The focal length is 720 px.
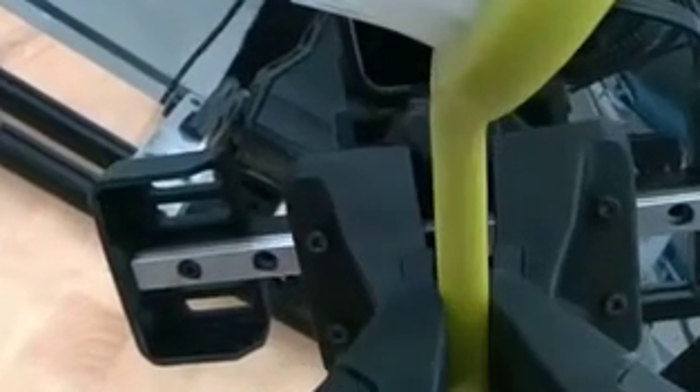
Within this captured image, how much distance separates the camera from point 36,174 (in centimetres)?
51.1

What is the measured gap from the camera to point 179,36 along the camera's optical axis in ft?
8.629

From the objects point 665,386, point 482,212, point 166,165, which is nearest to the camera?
point 665,386

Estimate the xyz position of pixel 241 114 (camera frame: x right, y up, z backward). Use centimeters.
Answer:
(-7.2, 5.5, -49.2)

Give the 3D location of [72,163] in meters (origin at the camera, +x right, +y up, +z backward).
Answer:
(-0.198, 0.024, -0.527)

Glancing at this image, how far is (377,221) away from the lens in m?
0.156

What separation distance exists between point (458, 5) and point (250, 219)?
120mm

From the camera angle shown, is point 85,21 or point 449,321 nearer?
point 449,321

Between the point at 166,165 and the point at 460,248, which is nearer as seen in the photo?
the point at 460,248

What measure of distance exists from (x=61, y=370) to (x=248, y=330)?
26.1 centimetres

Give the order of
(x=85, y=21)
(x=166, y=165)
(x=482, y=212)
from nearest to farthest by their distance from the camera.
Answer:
(x=482, y=212) → (x=166, y=165) → (x=85, y=21)

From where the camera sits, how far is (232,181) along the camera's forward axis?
188mm

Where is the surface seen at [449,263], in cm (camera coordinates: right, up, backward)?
(1.3, -0.9, -9.2)

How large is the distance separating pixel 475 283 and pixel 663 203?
96mm

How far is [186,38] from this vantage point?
2.649 meters

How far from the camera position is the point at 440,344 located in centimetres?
8.1

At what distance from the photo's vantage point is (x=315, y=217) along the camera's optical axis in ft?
0.524

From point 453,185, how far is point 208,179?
111 mm

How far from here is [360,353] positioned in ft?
0.260

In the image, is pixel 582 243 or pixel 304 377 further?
pixel 304 377

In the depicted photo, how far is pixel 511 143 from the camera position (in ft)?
0.501

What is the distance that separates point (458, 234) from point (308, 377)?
44.6 centimetres
